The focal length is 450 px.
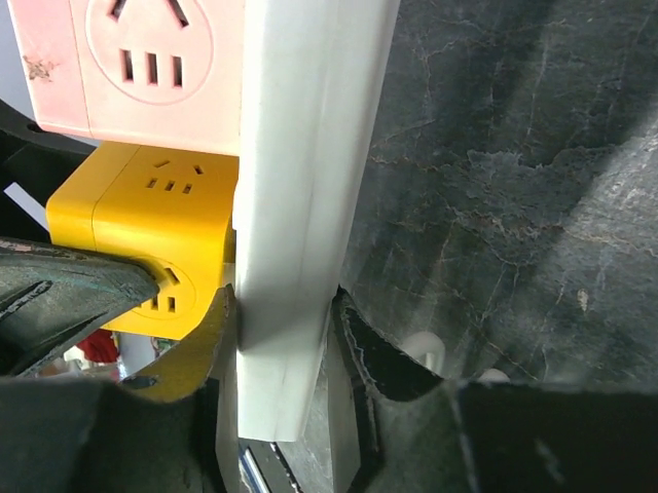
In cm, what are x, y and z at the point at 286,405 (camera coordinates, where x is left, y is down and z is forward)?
(1.5, 5.5, 15.2)

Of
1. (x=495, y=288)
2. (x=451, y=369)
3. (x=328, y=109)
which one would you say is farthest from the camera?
(x=451, y=369)

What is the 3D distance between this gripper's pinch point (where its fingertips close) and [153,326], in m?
0.05

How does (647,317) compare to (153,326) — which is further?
(153,326)

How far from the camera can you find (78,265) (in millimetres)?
137

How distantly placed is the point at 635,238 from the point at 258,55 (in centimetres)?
10.6

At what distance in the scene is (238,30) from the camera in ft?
0.34

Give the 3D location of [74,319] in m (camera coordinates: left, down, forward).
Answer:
(0.091, 0.026, 0.151)

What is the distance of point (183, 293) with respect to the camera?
0.493ft

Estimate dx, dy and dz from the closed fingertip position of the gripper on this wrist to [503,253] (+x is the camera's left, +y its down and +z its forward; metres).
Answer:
(-0.072, -0.015, 0.005)

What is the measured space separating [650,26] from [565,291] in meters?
0.07

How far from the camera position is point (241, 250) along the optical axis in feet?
0.39

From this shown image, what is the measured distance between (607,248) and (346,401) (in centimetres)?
9.1

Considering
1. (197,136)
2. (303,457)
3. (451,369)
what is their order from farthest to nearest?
(303,457)
(451,369)
(197,136)

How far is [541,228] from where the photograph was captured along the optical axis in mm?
142

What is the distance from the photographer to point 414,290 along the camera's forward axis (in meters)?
0.19

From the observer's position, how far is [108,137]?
119mm

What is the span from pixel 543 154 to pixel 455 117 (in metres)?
0.04

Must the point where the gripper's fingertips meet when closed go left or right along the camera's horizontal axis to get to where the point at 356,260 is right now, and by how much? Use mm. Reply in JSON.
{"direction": "right", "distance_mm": 26}

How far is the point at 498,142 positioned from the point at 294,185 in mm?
81

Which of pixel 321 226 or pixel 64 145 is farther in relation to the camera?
pixel 64 145

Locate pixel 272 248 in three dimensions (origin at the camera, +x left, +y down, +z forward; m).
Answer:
(0.015, 0.000, 0.115)

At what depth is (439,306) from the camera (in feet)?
0.59

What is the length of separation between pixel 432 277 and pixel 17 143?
18.7cm

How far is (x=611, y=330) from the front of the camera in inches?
5.09

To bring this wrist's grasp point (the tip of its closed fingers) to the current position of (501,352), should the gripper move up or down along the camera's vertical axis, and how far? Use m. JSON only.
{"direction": "down", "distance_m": 0.020}

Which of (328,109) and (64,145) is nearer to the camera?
(328,109)
